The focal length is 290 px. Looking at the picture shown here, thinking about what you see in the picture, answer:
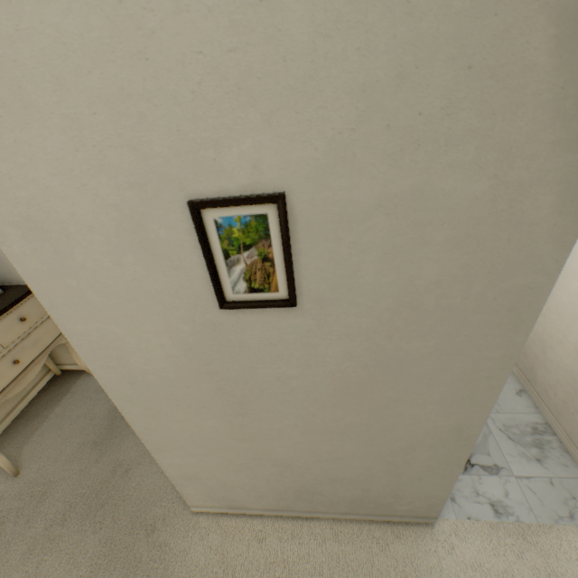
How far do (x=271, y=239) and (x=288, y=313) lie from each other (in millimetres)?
226

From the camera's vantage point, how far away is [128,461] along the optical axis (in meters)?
1.97

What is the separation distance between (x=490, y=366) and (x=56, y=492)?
2.56 metres

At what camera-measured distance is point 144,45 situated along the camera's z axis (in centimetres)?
48

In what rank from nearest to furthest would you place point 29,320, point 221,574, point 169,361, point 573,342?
point 169,361, point 221,574, point 573,342, point 29,320

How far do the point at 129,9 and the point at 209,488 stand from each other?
5.94 feet

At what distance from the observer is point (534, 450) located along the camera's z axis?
1.78 metres

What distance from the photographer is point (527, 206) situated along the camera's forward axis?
586 mm

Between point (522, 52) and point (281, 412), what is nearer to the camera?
point (522, 52)

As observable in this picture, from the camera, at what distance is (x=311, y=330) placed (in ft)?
2.69

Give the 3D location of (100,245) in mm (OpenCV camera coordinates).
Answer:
(-463, -108, 711)

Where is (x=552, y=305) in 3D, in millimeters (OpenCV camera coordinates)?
(1669, 106, 1832)

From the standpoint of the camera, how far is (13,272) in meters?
2.14

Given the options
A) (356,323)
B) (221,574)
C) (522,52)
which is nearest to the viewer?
(522,52)

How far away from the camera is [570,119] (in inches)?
19.7

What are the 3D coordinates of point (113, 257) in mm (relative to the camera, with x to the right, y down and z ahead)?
(-443, -79, 729)

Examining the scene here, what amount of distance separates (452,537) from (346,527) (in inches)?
21.2

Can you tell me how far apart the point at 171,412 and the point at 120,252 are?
0.69 metres

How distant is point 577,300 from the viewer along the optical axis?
1.65 metres

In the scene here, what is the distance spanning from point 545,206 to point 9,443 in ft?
11.0

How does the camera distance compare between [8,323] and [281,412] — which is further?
[8,323]

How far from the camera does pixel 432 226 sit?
62cm
